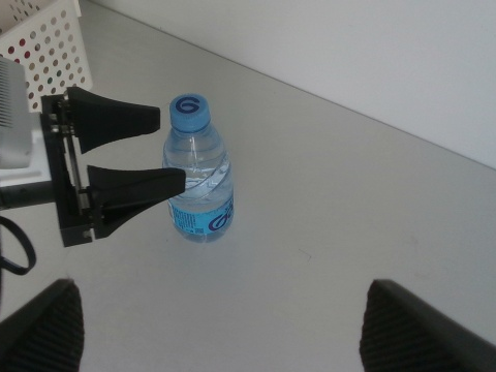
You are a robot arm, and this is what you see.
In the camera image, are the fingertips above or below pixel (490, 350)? The fingertips appear above pixel (490, 350) in the camera image.
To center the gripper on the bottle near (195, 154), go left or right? Left, I think.
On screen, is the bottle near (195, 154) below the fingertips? No.
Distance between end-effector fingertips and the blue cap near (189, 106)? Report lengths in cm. Something like 27.6 centimetres.
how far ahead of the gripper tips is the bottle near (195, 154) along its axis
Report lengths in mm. 280 millimetres or so.
